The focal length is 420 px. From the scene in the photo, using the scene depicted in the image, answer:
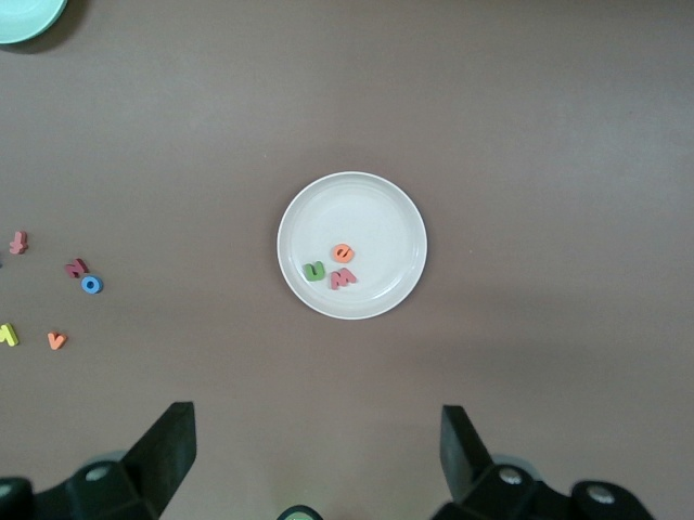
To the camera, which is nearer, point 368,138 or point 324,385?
point 368,138

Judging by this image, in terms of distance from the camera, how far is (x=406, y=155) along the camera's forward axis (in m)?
0.56

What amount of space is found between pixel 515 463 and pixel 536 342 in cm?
19.7

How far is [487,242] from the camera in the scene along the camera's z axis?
22.66 inches

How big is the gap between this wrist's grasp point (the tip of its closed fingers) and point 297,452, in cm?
54.3

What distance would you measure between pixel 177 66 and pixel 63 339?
0.43 metres

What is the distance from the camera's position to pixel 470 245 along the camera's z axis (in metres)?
0.58

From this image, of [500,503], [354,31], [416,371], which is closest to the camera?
[500,503]

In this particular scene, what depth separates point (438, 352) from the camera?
0.61 metres

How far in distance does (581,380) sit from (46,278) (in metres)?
0.79

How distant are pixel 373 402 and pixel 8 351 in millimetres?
554

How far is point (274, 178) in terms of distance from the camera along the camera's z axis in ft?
1.85

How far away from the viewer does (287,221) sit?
0.56m

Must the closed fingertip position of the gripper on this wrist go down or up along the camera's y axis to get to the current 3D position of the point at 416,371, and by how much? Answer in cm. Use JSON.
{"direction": "down", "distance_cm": 10.1}

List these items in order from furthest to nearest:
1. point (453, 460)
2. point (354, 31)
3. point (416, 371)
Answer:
point (416, 371) > point (354, 31) > point (453, 460)

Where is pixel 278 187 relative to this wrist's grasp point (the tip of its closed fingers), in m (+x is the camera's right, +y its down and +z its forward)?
(-0.086, -0.159, 0.403)

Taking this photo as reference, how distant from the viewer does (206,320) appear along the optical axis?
0.61 m

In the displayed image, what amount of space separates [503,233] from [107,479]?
21.62 inches

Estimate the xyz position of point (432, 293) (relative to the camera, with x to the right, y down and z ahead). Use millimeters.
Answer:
(116, 44, 591)

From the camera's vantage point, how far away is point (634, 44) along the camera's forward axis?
20.56 inches

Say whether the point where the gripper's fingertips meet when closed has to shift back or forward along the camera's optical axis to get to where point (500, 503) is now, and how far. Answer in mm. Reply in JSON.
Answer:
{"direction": "back", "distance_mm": 69}

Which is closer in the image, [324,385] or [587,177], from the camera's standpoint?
[587,177]

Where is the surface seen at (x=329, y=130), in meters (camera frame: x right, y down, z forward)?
(-0.027, -0.172, 0.550)

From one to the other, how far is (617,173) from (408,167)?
27.9 cm

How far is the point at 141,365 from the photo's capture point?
625 millimetres

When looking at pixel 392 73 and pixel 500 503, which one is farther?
pixel 392 73

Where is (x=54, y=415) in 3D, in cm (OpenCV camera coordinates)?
(-45.8, 23.9, 64.5)
